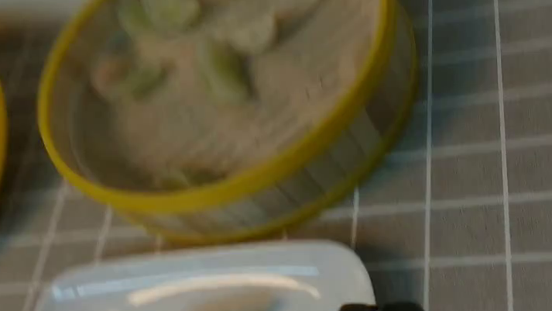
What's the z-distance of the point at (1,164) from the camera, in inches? About 19.8 in.
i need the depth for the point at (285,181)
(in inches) About 16.1 in.
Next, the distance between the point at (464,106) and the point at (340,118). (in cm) About 9.7 cm.
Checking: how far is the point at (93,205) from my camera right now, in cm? About 52.2 cm.
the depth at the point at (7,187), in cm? About 56.1 cm.
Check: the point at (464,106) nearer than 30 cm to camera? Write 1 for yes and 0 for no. 0
